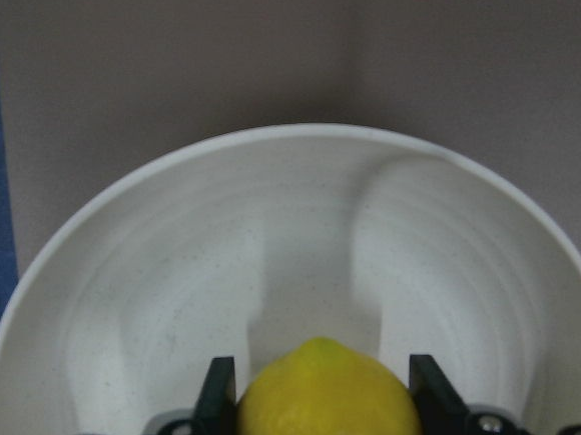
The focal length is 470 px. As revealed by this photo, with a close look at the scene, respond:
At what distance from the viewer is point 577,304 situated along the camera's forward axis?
0.485ft

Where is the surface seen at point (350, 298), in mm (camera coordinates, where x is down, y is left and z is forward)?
(28, -21, 161)

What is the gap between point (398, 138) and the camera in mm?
125

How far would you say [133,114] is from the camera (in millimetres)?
146

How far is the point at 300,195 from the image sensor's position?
0.148 meters

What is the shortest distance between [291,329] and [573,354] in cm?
9.4

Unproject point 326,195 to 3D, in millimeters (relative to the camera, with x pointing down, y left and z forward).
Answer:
(-7, -11, 148)

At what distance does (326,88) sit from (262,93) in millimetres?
20

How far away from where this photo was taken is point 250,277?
157mm

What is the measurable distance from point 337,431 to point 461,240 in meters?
0.072

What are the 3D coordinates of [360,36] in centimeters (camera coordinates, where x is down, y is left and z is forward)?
(-5.6, -2.1, 14.3)

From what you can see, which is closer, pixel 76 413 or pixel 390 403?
pixel 390 403

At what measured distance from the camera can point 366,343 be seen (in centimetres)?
16.6

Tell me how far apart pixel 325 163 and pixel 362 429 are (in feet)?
0.241

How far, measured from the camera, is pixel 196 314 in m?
0.160

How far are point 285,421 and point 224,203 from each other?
66 millimetres

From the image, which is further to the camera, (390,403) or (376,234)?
(376,234)

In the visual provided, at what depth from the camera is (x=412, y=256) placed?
0.157 meters

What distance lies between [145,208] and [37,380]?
6.9 cm

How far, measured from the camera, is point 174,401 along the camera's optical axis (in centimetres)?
16.8

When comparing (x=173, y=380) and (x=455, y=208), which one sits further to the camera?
(x=173, y=380)
